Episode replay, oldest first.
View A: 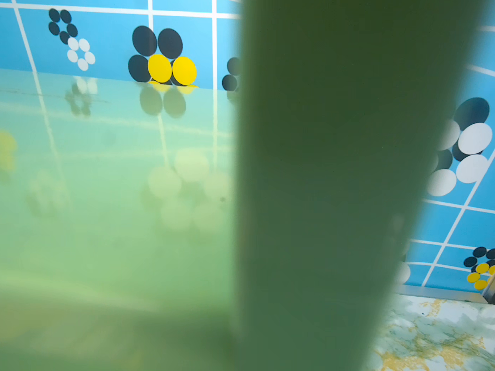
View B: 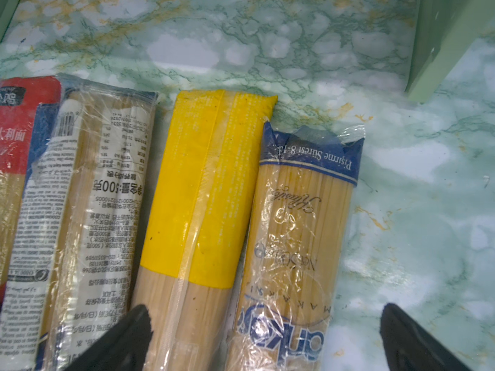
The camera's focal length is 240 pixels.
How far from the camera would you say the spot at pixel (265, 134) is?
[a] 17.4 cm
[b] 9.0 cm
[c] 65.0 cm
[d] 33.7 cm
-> [a]
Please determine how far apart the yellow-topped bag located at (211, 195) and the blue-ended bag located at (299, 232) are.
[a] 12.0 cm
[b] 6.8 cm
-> [b]
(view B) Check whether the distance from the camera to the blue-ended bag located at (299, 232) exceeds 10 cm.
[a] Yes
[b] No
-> [a]
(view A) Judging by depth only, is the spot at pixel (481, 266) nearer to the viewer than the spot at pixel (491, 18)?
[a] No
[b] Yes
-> [a]
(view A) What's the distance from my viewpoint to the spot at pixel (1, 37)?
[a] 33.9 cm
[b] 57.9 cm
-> [a]
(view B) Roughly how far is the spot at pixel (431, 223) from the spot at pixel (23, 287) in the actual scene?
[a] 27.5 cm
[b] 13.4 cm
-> [a]
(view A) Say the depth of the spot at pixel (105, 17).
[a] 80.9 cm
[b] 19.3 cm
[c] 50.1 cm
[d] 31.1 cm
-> [d]
